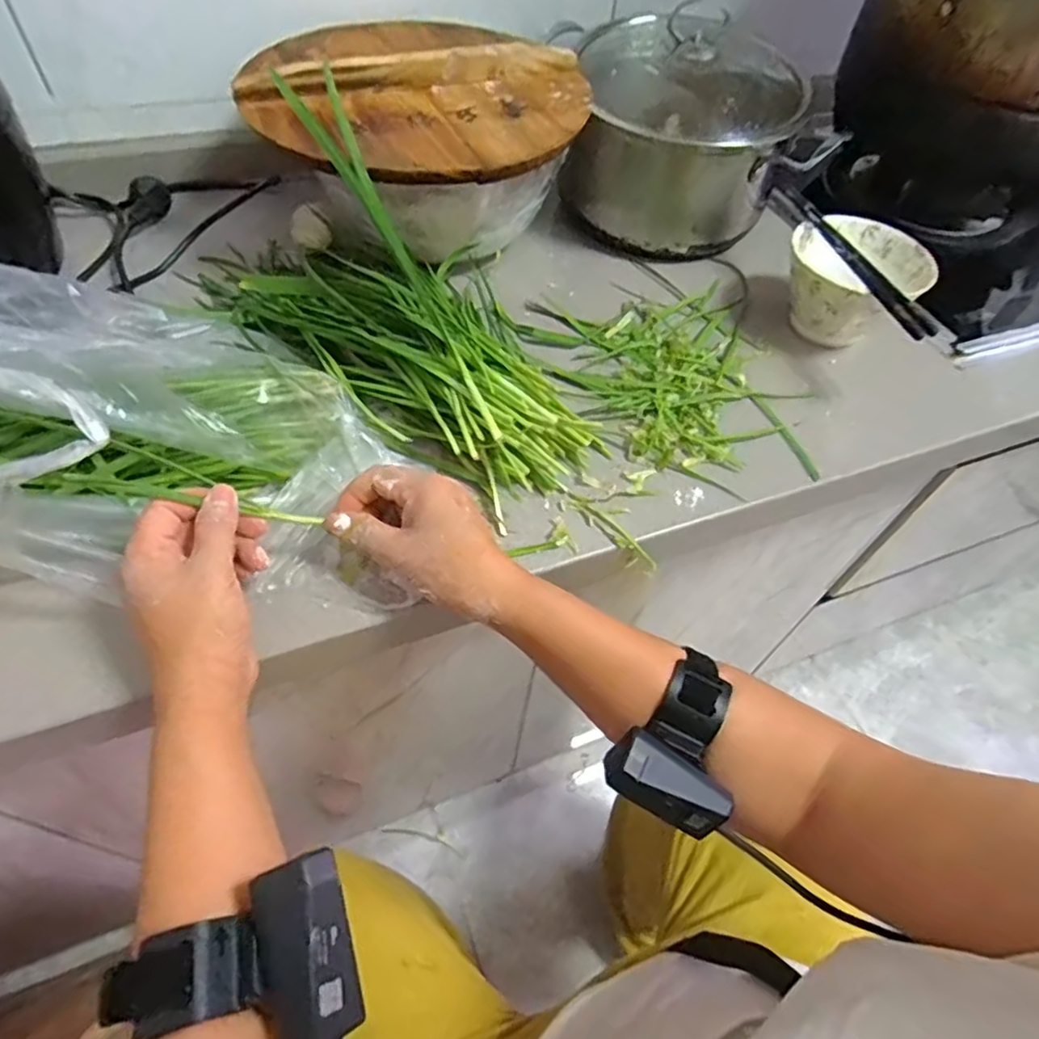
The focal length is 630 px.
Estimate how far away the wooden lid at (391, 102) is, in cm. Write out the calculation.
Endpoints: (231, 95), (592, 95)
True size ≈ 31.3 cm
Size in pixels = 592 - 231 = 361 px
Distance = focal length · true size / size in pixels = 630 · 31.3 / 361 = 54.6 cm
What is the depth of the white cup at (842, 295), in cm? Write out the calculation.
Endpoints: (788, 279), (938, 279)
True size ≈ 14.1 cm
Size in pixels = 938 - 788 = 150 px
Distance = focal length · true size / size in pixels = 630 · 14.1 / 150 = 59.2 cm
